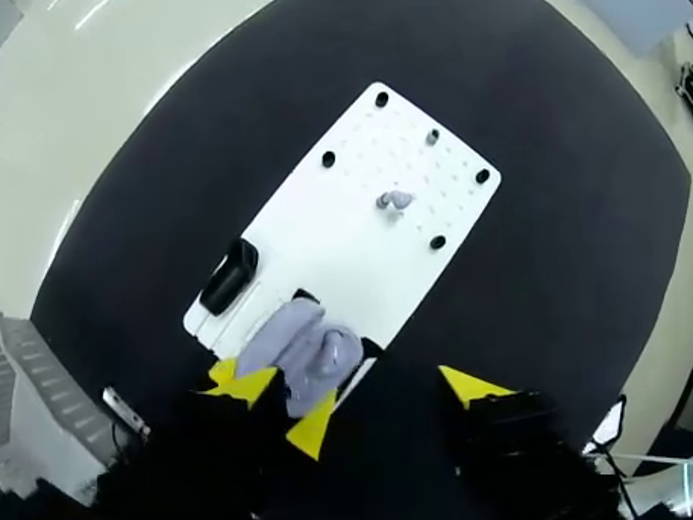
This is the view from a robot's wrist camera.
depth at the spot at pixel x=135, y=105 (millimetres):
279
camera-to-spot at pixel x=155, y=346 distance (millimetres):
264
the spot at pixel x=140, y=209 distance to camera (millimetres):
272
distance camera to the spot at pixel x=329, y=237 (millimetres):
271
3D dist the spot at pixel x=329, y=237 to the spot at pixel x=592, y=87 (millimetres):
430
